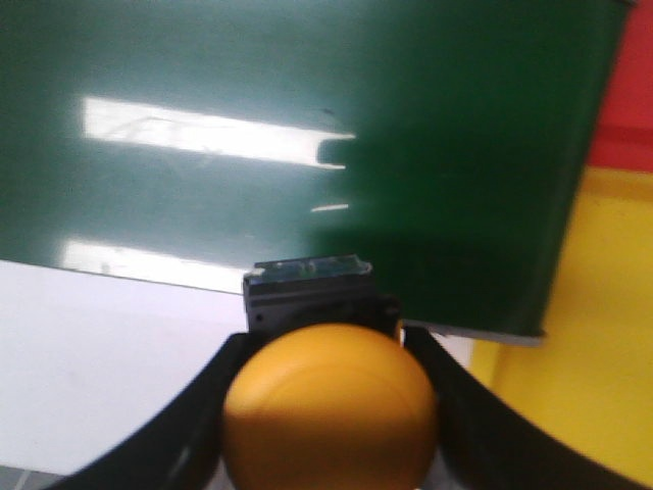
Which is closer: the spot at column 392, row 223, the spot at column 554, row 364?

The spot at column 392, row 223, I think.

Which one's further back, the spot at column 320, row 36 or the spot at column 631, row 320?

The spot at column 631, row 320 sits farther back.

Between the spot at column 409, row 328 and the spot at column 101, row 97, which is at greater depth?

The spot at column 101, row 97 is more distant.

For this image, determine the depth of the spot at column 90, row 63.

Roughly 22.2 cm from the viewpoint.

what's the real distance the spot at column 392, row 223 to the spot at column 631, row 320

Looks like 16.7 cm.

